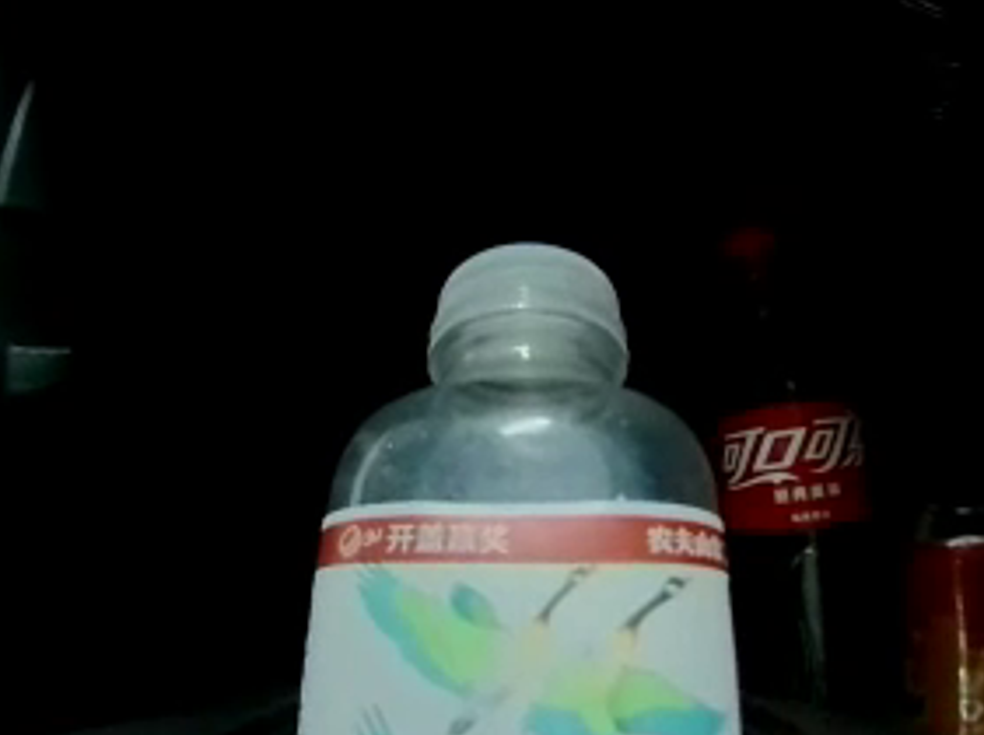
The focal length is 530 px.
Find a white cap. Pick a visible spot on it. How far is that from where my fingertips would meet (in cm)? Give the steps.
Where the fingertips would meet: pixel (490, 664), depth ≈ 10.7 cm
White cap: pixel (527, 274), depth ≈ 9.5 cm
Forward = object depth - fingertip depth = 9.5 - 10.7 = -1.2 cm
Right of the fingertips ≈ 0.8 cm
Down from the fingertips ≈ -7.9 cm
Total distance = sqrt(forward^2 + right^2 + down^2) = sqrt((-1.2)^2 + 0.8^2 + (-7.9)^2) = 8.0 cm
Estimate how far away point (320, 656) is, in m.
0.07
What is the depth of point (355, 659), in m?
0.06
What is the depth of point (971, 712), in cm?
11.7
